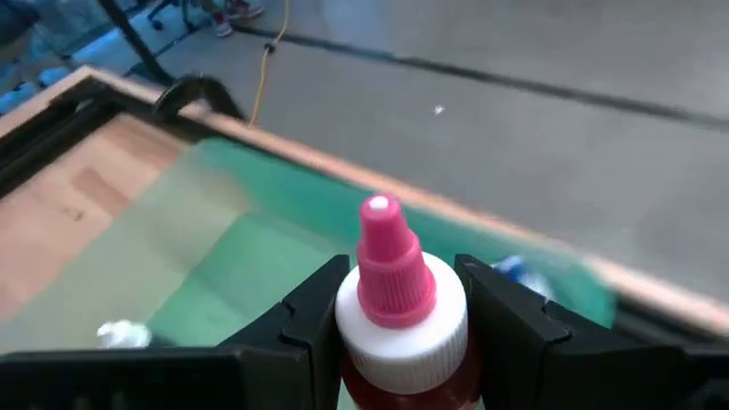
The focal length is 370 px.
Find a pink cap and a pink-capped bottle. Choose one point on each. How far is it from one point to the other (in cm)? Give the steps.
Pink cap: pixel (395, 288), depth ≈ 6.7 cm
Pink-capped bottle: pixel (411, 363), depth ≈ 7.0 cm
Offset in the image plane ≈ 1.5 cm
Depth offset = 7.0 - 6.7 = 0.3 cm
Straight-line distance = √(offset in the image plane² + depth offset²) = √(1.5² + 0.3²) = 1.5 cm
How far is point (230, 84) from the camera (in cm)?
201.2
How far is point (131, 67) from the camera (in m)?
2.255
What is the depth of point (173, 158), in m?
0.356
